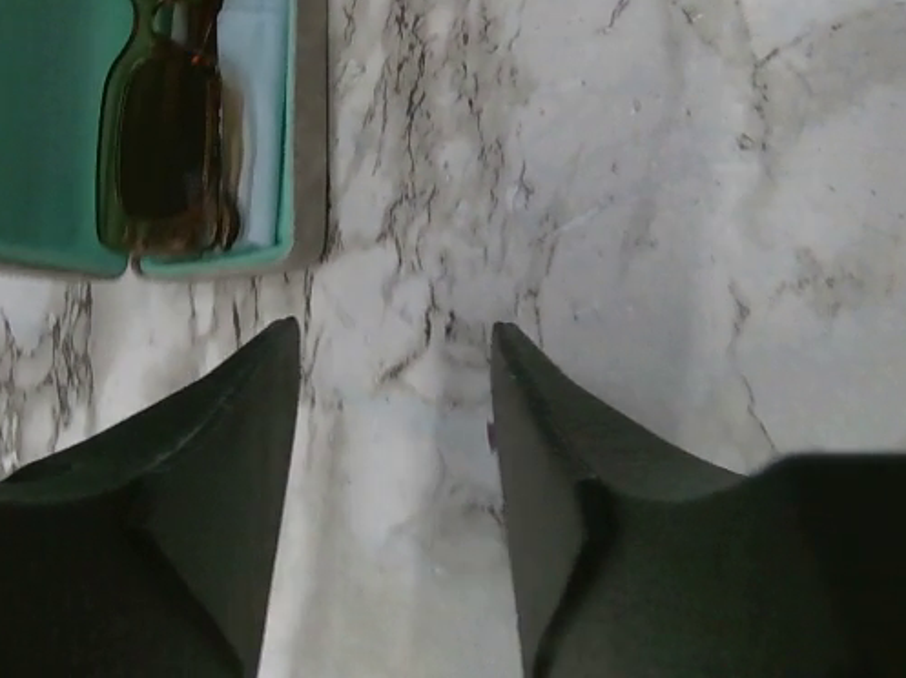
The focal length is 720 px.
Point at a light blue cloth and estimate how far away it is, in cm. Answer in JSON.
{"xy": [257, 4], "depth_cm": 22.0}
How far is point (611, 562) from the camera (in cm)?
5.5
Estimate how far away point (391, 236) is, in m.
0.206
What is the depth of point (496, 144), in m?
0.195
